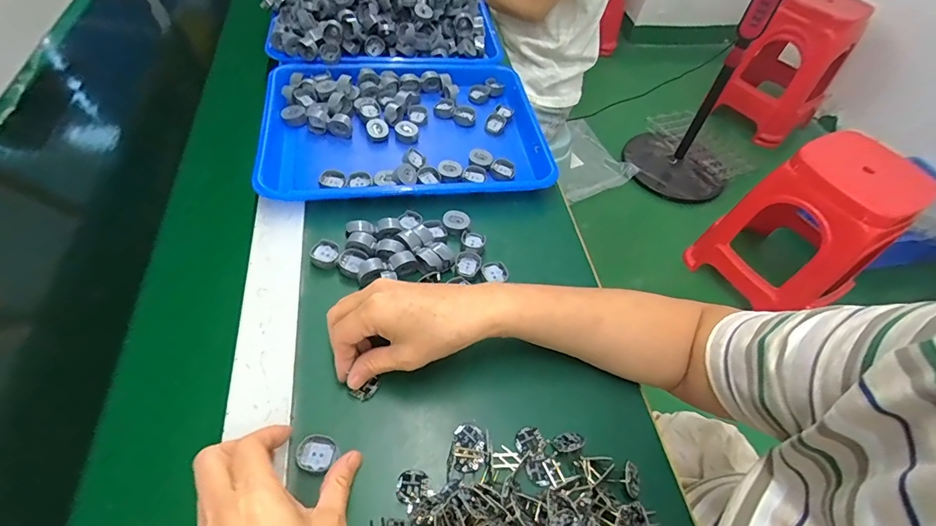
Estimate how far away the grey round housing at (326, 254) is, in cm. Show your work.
Edges: (309, 254), (339, 254)
Real size: about 2.9 cm
Apparent size = 339 - 309 = 30 px
Focal length: about 440 px
Distance = focal length * real size / apparent size = 440 * 2.9 / 30 = 42.5 cm
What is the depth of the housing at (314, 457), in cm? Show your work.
Edges: (295, 454), (339, 454)
Real size: about 3.3 cm
Apparent size = 339 - 295 = 44 px
Distance = focal length * real size / apparent size = 440 * 3.3 / 44 = 33.0 cm
